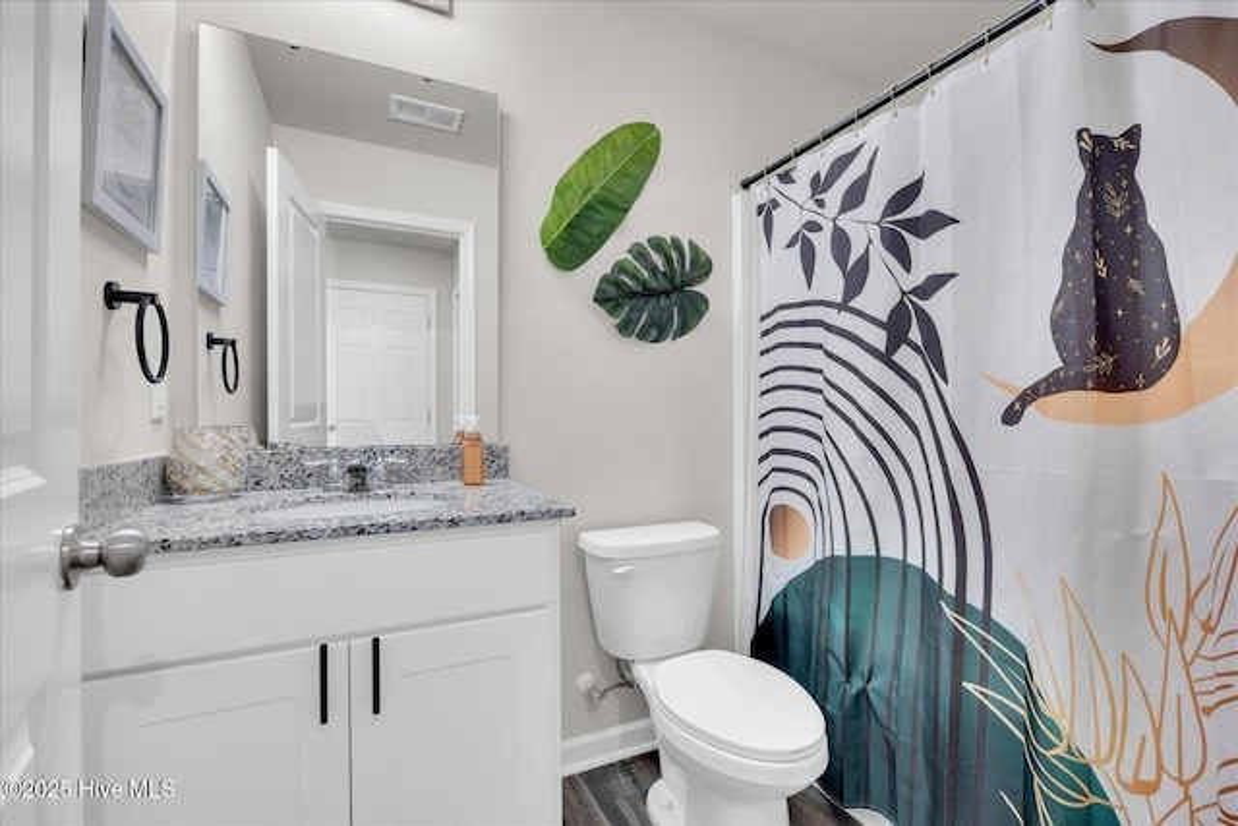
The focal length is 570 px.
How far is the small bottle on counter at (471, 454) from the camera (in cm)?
153.1
